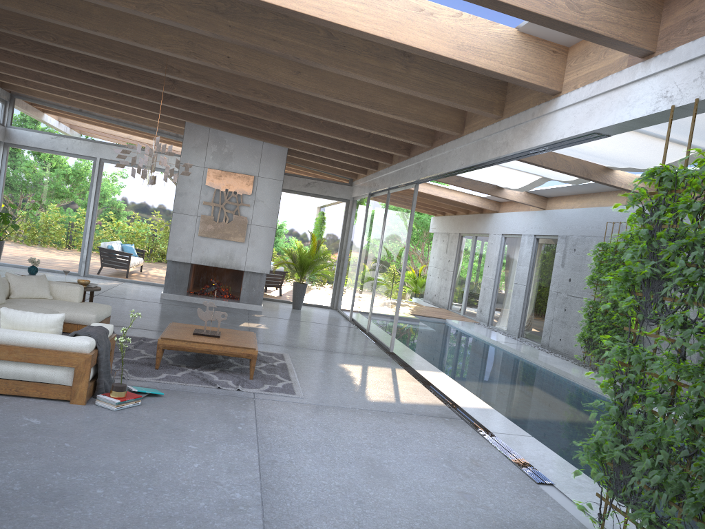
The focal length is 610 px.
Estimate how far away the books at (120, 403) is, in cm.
509.1
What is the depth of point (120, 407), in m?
5.075
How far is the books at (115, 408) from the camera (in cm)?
508.7
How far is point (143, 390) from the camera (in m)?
5.460
